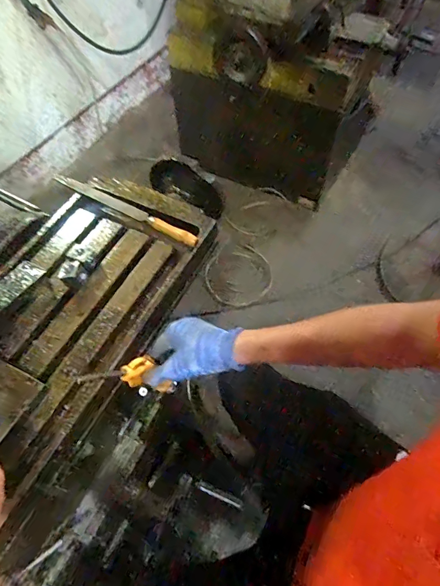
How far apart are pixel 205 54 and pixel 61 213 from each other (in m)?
1.22

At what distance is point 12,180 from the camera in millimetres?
1780

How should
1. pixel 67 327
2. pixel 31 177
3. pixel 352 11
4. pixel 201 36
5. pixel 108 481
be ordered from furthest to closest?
1. pixel 31 177
2. pixel 201 36
3. pixel 352 11
4. pixel 108 481
5. pixel 67 327

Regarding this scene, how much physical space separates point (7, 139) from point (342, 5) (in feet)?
4.62

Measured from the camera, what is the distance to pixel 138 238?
588 mm

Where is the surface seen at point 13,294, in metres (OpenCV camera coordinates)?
(-0.263, 0.002, 0.494)

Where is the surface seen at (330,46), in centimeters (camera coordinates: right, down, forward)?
(35.1, -78.5, 123.3)

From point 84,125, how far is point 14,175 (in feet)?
1.56

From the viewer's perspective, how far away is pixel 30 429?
43.5cm

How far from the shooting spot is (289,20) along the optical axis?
1.05 metres

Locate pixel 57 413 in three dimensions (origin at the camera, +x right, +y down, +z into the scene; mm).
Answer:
(-195, 145, 464)

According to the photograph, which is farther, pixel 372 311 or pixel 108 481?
pixel 108 481

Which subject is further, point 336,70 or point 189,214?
point 336,70

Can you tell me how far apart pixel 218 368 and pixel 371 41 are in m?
1.39

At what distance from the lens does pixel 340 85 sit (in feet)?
4.36

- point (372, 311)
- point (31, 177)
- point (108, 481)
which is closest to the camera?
point (372, 311)

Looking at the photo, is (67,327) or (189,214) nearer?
(67,327)

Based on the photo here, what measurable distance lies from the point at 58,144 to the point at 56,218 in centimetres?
154.3

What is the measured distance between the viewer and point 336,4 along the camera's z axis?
3.821 ft

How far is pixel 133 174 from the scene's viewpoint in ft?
7.29

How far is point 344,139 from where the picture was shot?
1451 mm

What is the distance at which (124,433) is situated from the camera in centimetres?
60.0

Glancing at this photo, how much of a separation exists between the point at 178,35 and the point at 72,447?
5.242 feet
